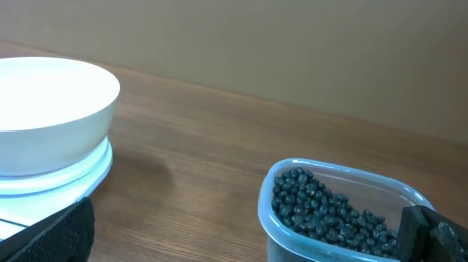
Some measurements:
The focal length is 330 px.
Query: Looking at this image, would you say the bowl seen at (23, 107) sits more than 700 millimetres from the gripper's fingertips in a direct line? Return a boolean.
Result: False
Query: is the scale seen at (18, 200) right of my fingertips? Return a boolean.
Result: False
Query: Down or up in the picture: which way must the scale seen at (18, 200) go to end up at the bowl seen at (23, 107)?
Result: Up.
